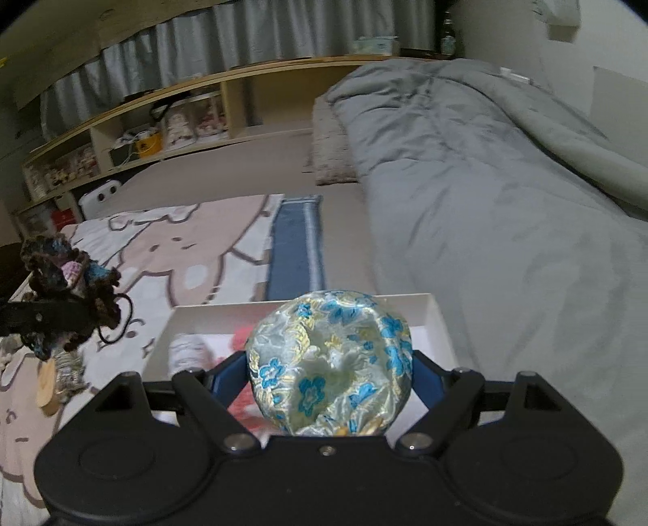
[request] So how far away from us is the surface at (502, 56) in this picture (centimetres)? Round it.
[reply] 74cm
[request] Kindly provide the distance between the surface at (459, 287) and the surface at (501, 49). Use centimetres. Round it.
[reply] 108cm
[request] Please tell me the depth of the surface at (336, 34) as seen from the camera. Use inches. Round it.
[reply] 40in
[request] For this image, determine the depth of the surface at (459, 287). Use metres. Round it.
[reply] 0.30m
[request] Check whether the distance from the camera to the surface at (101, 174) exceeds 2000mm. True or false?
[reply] False
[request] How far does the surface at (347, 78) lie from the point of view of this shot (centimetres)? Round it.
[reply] 67cm
